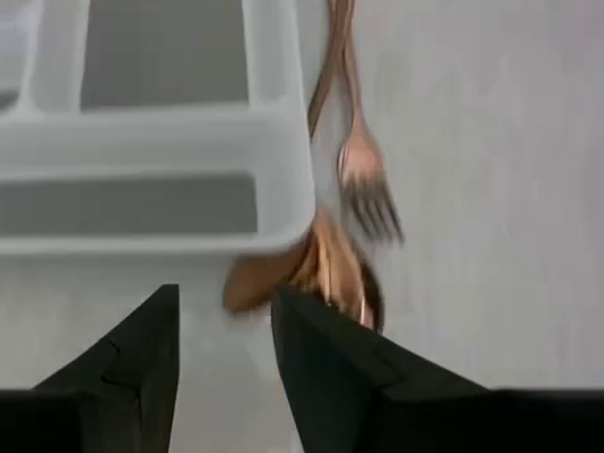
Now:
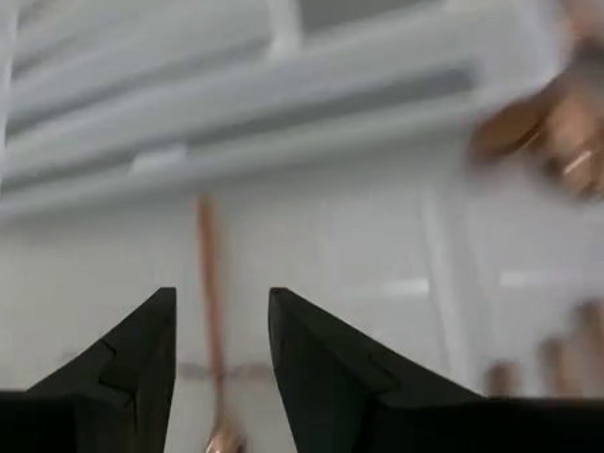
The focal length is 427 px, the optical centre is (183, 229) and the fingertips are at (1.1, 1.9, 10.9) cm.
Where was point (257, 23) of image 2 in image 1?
[10, 73]
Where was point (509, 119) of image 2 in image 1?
[258, 270]
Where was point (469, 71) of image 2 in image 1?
[250, 183]
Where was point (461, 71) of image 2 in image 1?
[243, 181]
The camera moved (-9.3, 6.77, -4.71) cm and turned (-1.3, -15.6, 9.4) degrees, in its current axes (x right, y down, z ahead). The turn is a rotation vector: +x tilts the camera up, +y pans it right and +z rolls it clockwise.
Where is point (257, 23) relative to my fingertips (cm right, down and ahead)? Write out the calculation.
Same point in image 1: (10, 73)
Lens distortion: small
Corrected for the turn = (10, 73) rotated by (1.3, 15.6, -9.4) degrees = (112, 93)
Shift in x = 112 − 257 = -145 px
Pixels from centre = 112 − 183 = -71 px
Depth = (focal length × move right − pixels from centre × move ahead) ÷ shift = (427 × (-9.3) − (-71) × (-4.71)) ÷ (-145) = (-3971.1 − 334.41) ÷ (-145) = -4305.51 ÷ (-145) = 29.7 cm
Right of the camera = (x − centre x) × depth ÷ focal length = (257 − 183) × 29.7 ÷ 427 = 5.1 cm
Down from the camera = (y − centre y) × depth ÷ focal length = (23 − 229) × 29.7 ÷ 427 = -14.3 cm
From the fingertips = (right, down, depth) − fingertips = (5.1, -14.3, 29.7) − (1.1, 1.9, 10.9) = (4.0, -16.2, 18.8) cm
Would closing now pinch that exact spot? no
